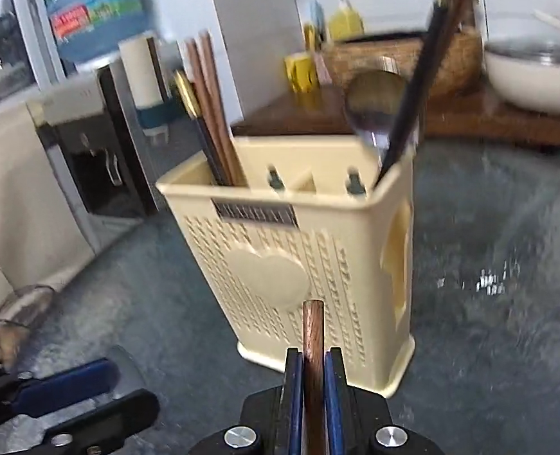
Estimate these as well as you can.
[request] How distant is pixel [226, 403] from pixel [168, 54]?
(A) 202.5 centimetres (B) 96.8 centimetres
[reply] B
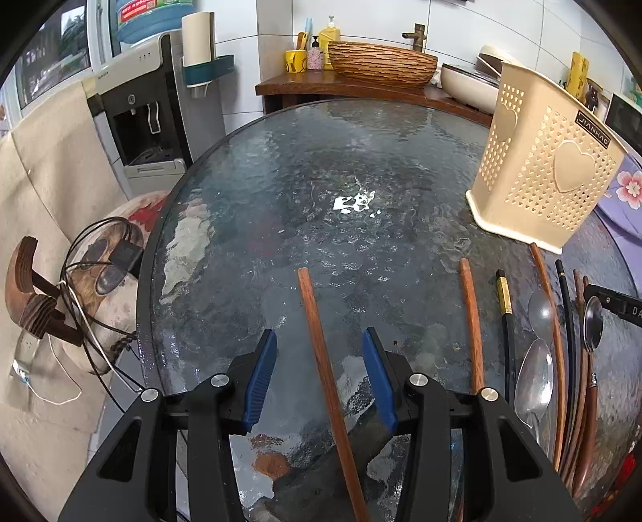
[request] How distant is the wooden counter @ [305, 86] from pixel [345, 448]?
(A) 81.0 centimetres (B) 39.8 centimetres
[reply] A
